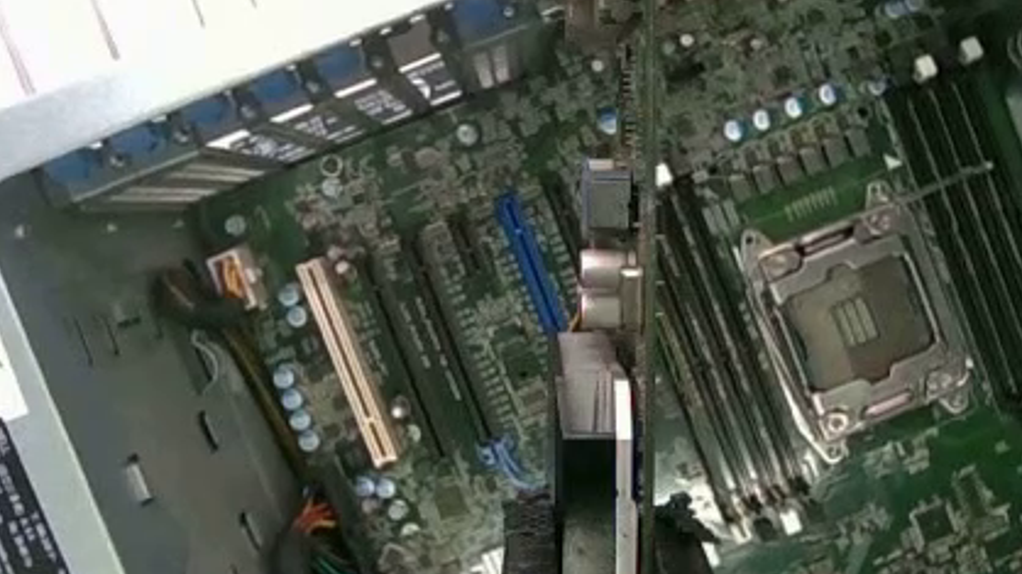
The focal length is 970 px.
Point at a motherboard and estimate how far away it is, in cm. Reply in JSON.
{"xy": [891, 438], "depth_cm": 39.9}
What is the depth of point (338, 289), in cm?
38.5
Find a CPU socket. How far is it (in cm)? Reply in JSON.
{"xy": [859, 323], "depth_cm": 39.6}
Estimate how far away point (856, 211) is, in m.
0.40
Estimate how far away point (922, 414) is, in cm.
39.9
